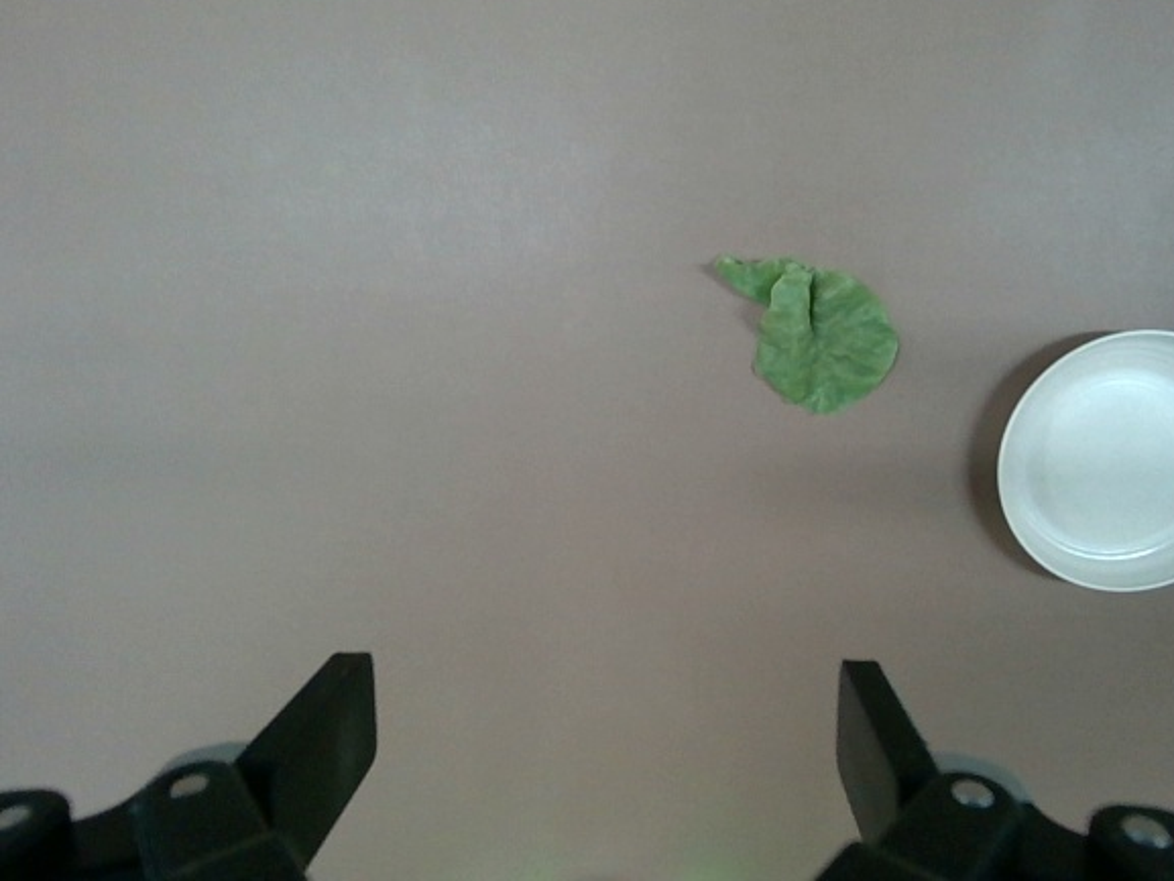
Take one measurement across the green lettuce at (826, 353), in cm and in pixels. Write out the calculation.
Actual span ≈ 12.0 cm
Edges: (789, 259), (847, 406)
Apparent span = √((847 - 789)² + (406 - 259)²) = 158 px
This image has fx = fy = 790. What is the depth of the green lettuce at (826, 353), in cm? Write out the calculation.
Depth = focal length · actual span / apparent span = 790 · 12.0 / 158 = 60.0 cm
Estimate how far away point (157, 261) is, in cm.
61.0
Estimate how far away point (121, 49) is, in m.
0.582
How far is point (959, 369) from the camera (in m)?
0.594
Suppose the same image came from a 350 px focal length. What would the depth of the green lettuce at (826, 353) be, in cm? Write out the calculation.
Depth = focal length · actual span / apparent span = 350 · 12.0 / 158 = 26.6 cm
